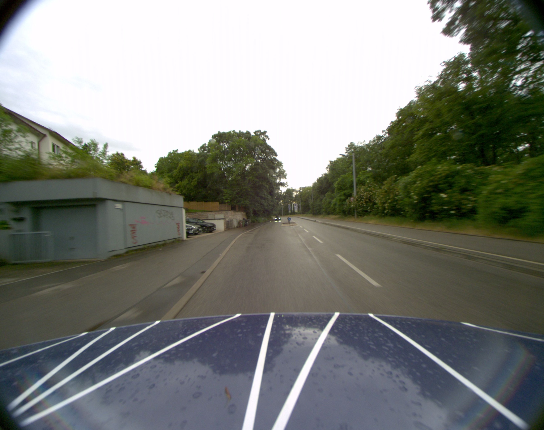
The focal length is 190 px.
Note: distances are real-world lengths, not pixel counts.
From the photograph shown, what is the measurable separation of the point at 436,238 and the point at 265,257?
7.06 metres

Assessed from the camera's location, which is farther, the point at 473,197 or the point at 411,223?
the point at 411,223

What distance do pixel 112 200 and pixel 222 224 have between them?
14.1 m

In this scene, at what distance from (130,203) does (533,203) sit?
50.6 ft

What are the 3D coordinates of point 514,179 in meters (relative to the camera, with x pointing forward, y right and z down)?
(7.48, 9.43, -1.48)

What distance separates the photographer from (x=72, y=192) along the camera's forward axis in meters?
6.91

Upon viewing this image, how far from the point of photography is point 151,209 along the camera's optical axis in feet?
32.3

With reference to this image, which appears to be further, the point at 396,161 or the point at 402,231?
the point at 396,161

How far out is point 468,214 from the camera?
10.6 m

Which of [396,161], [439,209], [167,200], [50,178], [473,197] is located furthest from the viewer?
[396,161]

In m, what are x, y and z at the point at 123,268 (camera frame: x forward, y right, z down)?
(6.39, -5.00, 1.73)

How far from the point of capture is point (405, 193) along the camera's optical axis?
1371cm

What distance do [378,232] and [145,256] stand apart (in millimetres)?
11748

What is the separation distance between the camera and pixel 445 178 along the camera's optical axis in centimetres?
1112

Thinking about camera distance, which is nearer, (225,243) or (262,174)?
(225,243)

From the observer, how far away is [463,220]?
32.0ft

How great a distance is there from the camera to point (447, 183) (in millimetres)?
11043

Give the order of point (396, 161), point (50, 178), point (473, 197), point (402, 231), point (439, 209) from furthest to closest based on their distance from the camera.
point (396, 161)
point (439, 209)
point (402, 231)
point (473, 197)
point (50, 178)

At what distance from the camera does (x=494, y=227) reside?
8.09 m

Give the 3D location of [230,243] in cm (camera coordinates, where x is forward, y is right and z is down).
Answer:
(1181, -261, 162)

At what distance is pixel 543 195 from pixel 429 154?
42.5 feet

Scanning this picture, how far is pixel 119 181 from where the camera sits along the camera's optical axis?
8.23 metres

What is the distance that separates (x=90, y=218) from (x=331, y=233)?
12.2 m
